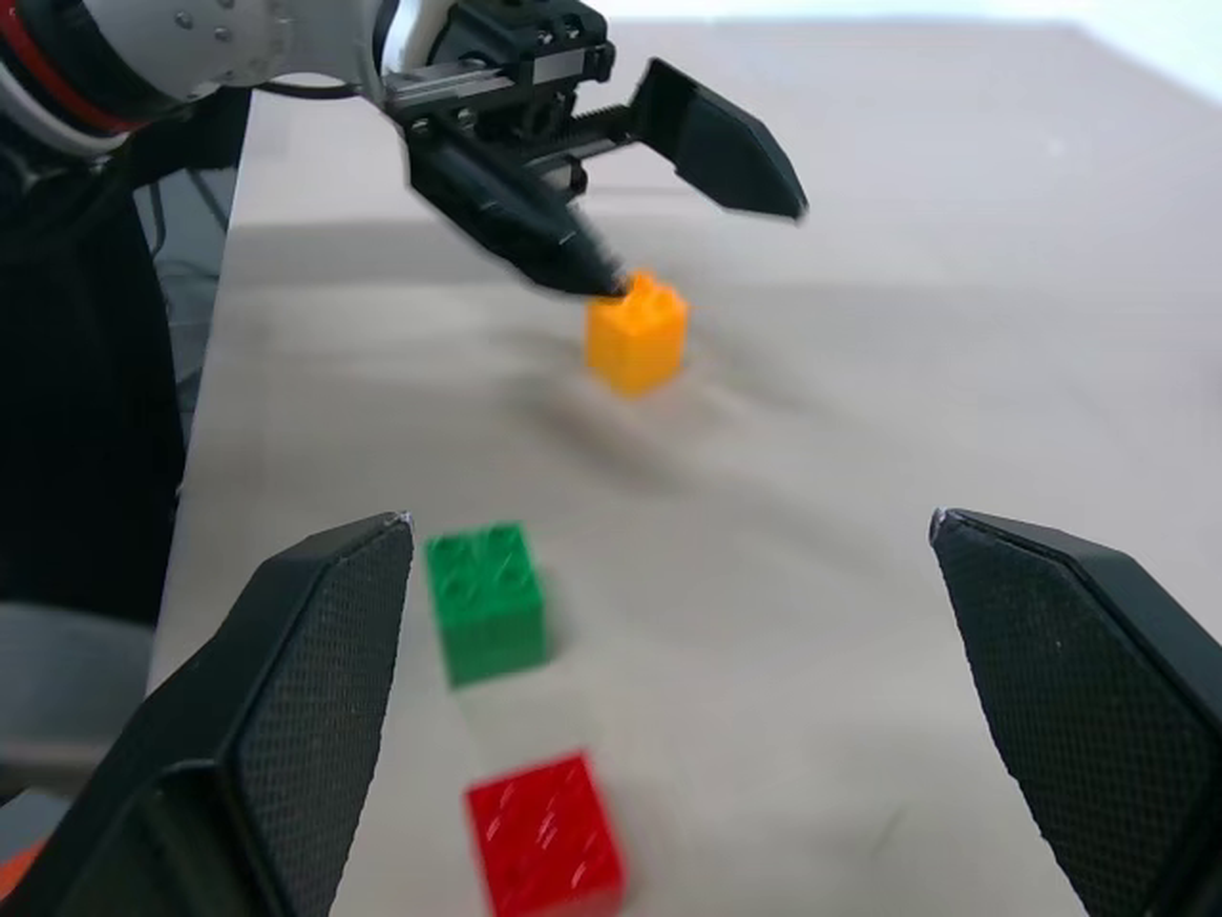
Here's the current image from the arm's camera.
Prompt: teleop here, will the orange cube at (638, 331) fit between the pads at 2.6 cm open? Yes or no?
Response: no

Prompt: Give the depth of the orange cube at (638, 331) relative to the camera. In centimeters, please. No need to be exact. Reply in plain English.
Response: The orange cube at (638, 331) lies at roughly 29 cm from the camera.

